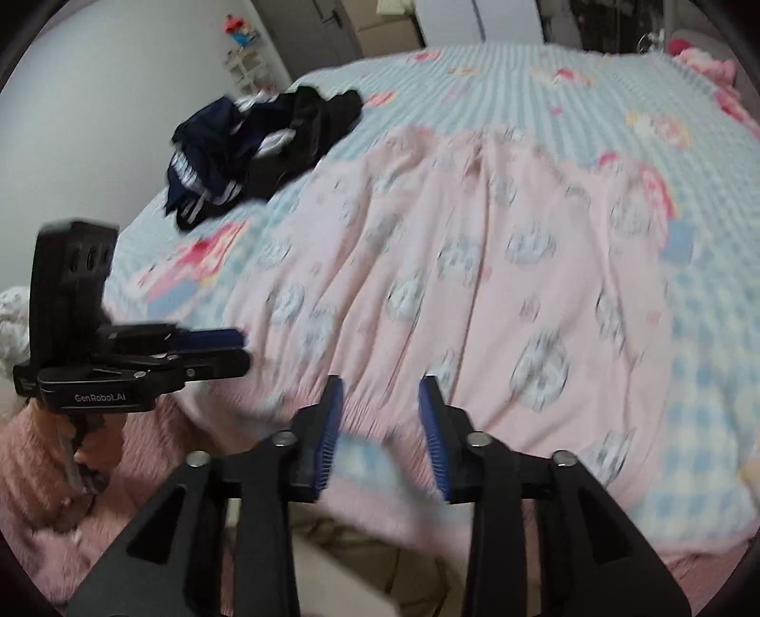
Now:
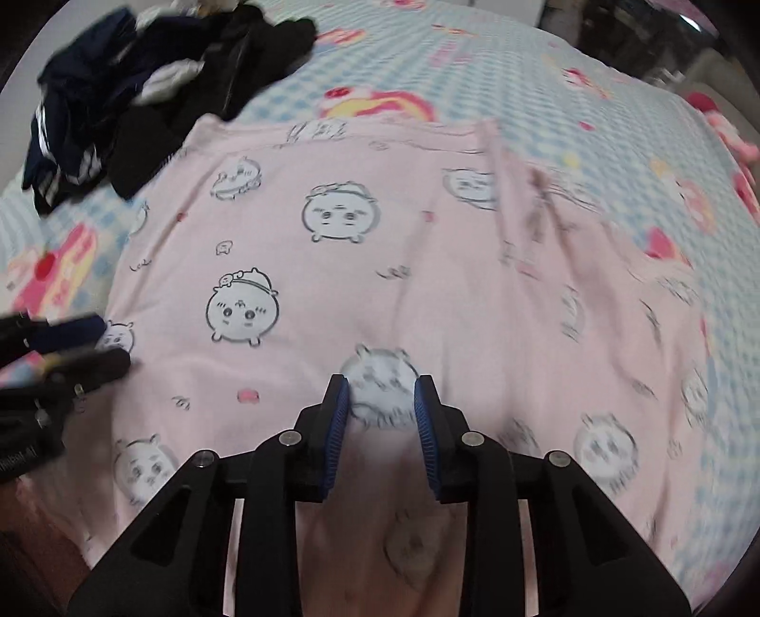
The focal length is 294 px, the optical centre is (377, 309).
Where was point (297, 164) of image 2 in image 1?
[360, 176]
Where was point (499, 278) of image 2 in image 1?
[461, 196]
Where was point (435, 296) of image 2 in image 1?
[425, 208]
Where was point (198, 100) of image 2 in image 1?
[298, 153]
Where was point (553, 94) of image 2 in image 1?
[538, 96]
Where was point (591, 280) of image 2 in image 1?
[529, 187]
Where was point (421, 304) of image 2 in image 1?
[418, 212]
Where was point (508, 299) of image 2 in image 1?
[465, 202]
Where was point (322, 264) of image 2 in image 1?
[373, 208]
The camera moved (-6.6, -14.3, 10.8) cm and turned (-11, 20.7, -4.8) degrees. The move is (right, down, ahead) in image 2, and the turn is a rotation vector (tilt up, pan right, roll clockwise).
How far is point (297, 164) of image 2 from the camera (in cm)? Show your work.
In image 1: (360, 176)
Lens distortion: too large to triangulate
Depth by eye ≈ 17.8 cm
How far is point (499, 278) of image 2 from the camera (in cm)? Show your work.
In image 1: (461, 196)
Lens distortion: too large to triangulate
Depth by eye ≈ 14.6 cm
